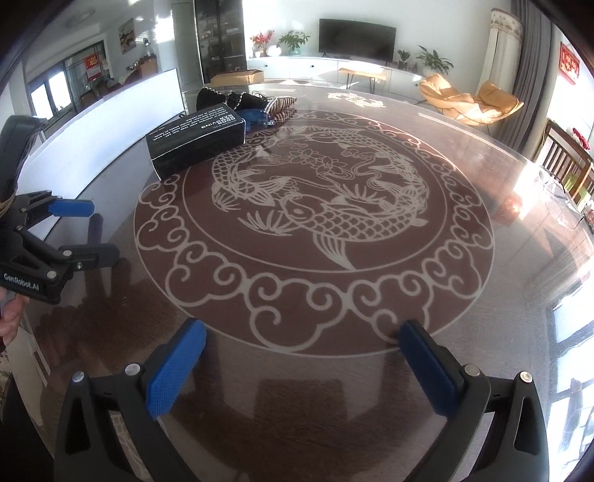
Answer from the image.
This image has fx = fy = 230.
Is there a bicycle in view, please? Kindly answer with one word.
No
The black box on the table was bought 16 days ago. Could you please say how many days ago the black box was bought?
The black box was bought 16 days ago.
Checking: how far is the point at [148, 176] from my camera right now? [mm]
205 mm.
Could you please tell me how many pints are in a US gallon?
Eight pints
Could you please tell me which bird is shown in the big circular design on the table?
The circular design shows fish rather than a bird.
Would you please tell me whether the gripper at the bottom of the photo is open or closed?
The gripper is open.
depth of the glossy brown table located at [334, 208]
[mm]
166 mm.
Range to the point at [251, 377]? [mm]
98 mm.
